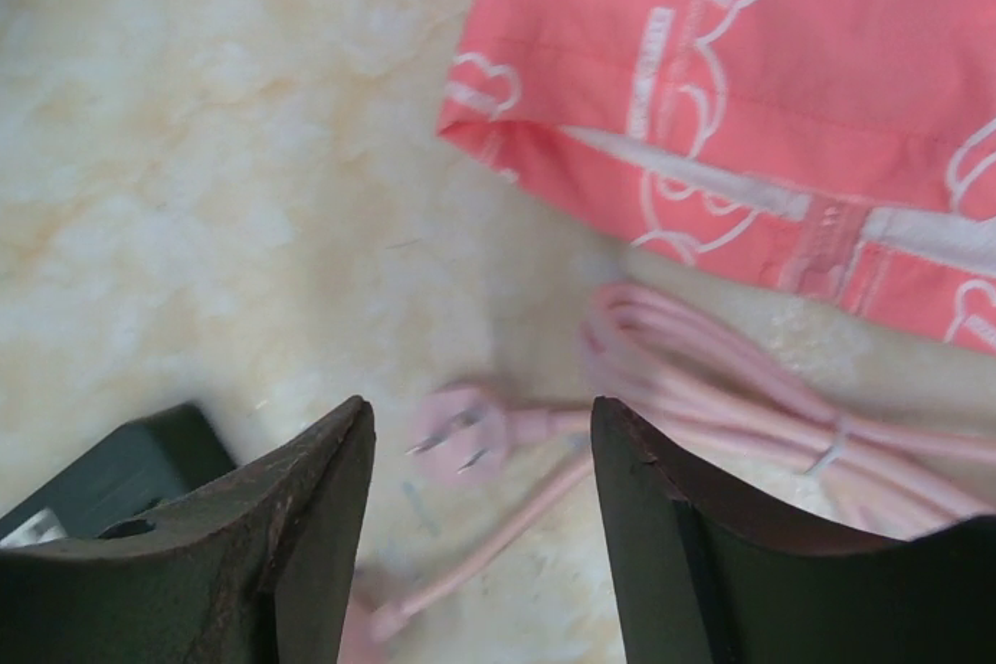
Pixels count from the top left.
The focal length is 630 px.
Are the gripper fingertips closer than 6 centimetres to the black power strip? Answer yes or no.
No
